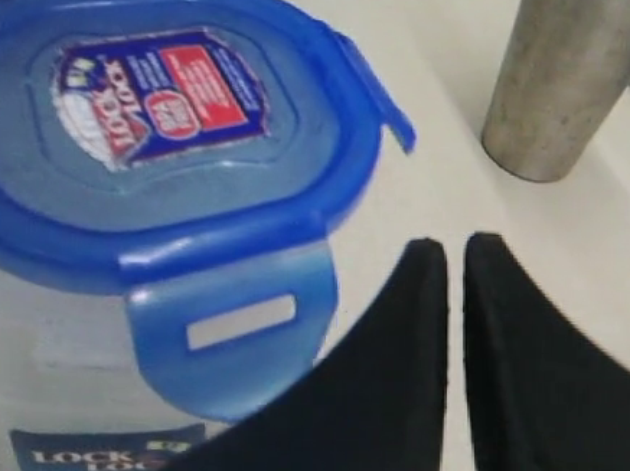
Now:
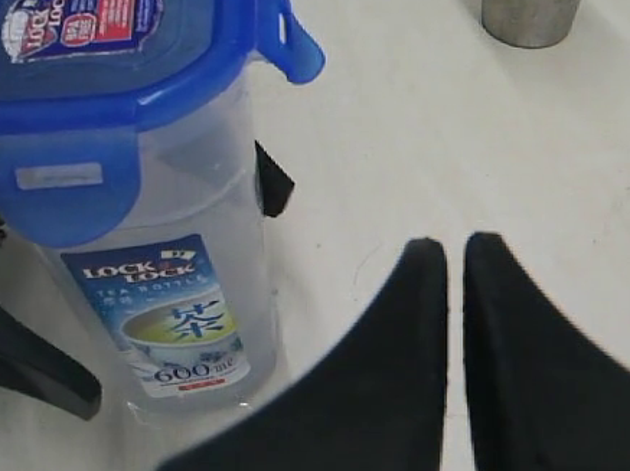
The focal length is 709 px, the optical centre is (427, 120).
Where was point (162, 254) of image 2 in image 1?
[149, 444]
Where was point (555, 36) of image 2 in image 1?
[558, 173]
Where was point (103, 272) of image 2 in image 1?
[60, 458]
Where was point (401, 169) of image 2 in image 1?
hidden
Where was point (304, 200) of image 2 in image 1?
hidden
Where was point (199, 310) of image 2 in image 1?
out of view
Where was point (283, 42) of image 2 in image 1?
moved
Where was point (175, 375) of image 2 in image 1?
out of view
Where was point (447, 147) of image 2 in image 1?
hidden
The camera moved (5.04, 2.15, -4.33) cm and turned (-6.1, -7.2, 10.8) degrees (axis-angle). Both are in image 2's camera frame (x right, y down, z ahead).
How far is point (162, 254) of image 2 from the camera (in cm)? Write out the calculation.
Same point in image 1: (149, 444)
Lens distortion: small
Corrected for the turn = (149, 444) rotated by (6.1, 7.2, -10.8) degrees = (309, 382)
Disparity in x = 309 - 162 = 147 px
Pixels from centre = 309 - 427 = -118 px
Depth = (focal length · move right - pixels from centre · move ahead) / disparity = (709 · 5.04 - (-118) · (-4.33)) / 147 = (3573.36 - 510.94) / 147 = 3062.42 / 147 = 20.8 cm
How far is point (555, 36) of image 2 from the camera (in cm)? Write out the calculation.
Same point in image 1: (558, 173)
Lens distortion: small
Corrected for the turn = (558, 173) rotated by (6.1, 7.2, -10.8) degrees = (653, 63)
Disparity in x = 653 - 555 = 98 px
Pixels from centre = 653 - 427 = 226 px
Depth = (focal length · move right - pixels from centre · move ahead) / disparity = (709 · 5.04 - 226 · (-4.33)) / 98 = (3573.36 - (-978.58)) / 98 = 4551.94 / 98 = 46.4 cm
